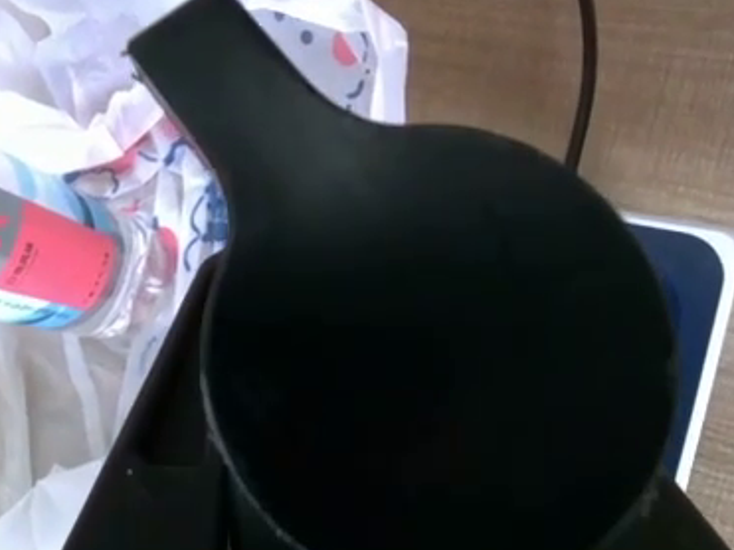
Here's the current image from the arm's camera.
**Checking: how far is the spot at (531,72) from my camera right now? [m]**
0.270 meters

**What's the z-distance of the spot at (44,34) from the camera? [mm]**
263 millimeters

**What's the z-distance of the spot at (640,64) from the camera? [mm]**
262 millimeters

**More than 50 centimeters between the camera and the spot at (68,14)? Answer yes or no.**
No

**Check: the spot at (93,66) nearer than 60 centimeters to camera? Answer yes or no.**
Yes

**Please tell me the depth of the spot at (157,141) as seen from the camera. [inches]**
11.5 inches

